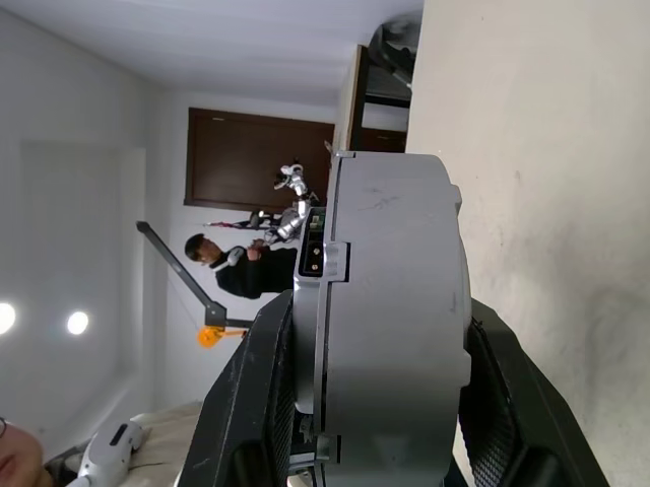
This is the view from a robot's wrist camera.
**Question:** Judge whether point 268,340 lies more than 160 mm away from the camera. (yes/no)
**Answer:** No.

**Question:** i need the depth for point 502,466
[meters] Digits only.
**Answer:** 0.062

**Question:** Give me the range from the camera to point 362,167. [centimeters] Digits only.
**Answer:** 9.5

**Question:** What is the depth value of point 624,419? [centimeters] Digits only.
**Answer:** 16.4

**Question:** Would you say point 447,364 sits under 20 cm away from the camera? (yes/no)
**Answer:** Yes.

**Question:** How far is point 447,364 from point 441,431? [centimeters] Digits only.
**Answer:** 1.2

